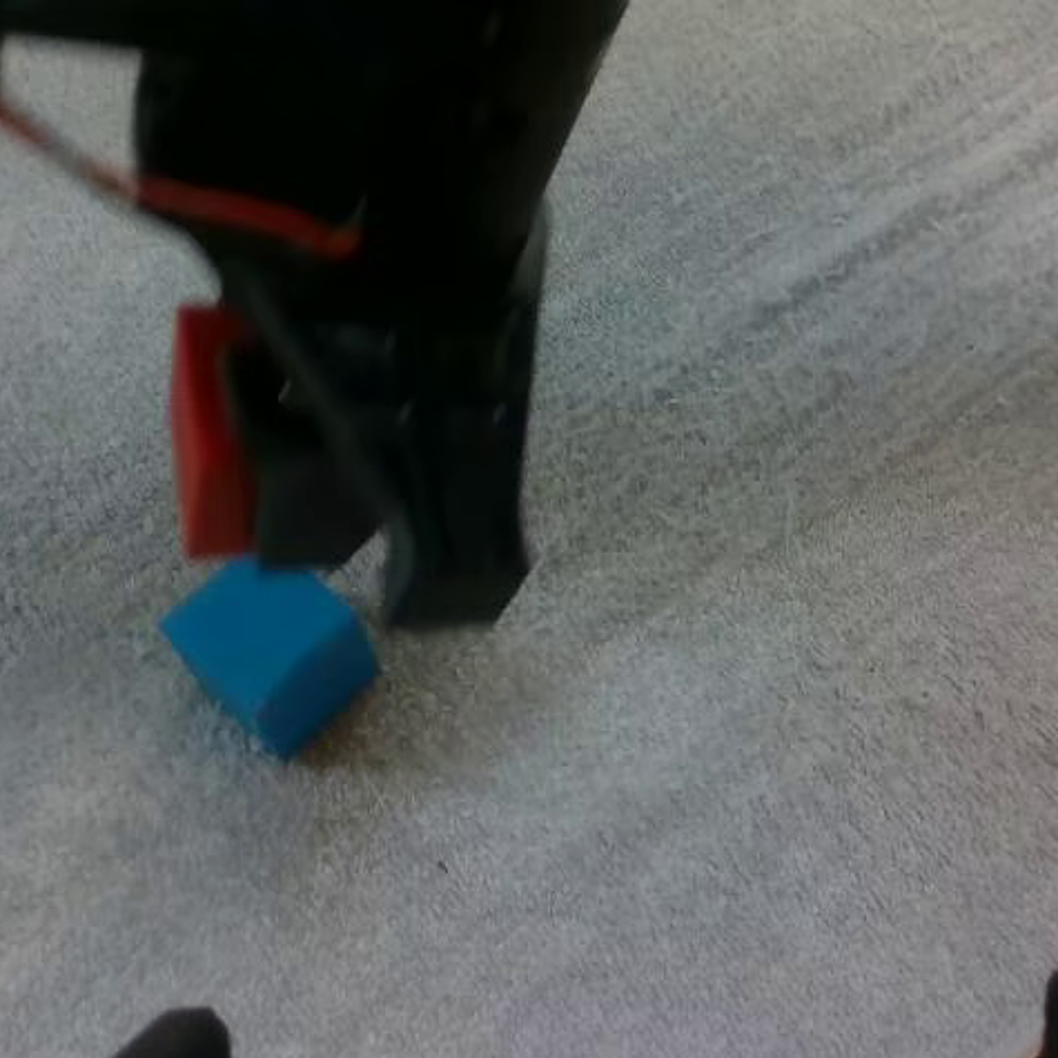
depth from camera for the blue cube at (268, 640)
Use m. Approx. 0.29 m
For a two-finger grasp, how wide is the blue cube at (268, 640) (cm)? Approx. 4 cm
